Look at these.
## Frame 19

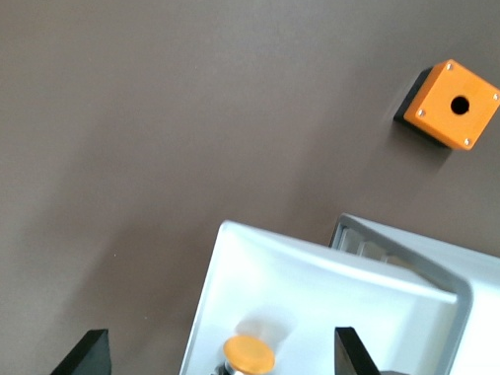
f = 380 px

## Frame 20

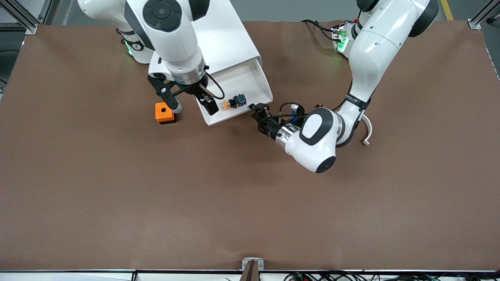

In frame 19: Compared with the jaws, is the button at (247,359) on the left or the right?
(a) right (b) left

a

